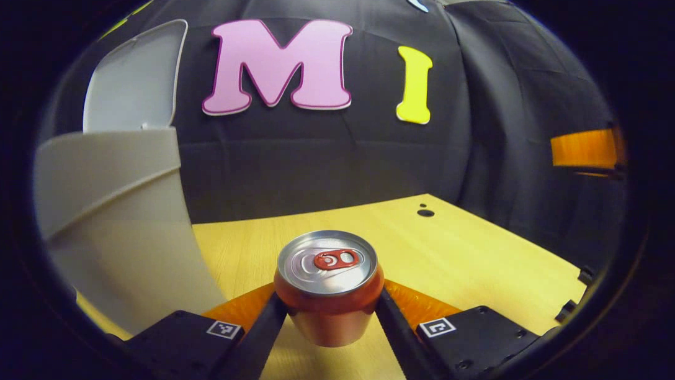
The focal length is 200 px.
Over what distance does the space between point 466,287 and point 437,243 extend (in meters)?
0.164

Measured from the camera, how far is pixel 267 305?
94 millimetres

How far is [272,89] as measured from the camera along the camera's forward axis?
38.0cm

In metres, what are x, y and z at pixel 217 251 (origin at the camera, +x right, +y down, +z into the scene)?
(-0.279, 0.162, 0.381)

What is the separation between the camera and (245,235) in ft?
1.494

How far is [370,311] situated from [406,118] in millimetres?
574

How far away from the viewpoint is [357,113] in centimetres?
47.9

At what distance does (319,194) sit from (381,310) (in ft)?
1.554

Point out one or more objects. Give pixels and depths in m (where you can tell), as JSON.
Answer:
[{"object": "grey plastic garbage bin", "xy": [113, 234]}, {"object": "light wooden desktop", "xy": [461, 259], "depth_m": 0.357}]

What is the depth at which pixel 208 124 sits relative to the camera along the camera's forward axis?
366 millimetres

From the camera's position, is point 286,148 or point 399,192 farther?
point 399,192

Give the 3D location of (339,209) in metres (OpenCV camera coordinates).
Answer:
(0.005, 0.069, 0.613)

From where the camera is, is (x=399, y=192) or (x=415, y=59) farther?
(x=399, y=192)

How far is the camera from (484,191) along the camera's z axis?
636 mm

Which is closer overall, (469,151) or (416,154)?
(416,154)

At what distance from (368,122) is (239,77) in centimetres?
35.6

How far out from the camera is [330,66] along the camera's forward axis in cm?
39.3

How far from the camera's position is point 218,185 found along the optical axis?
1.461ft
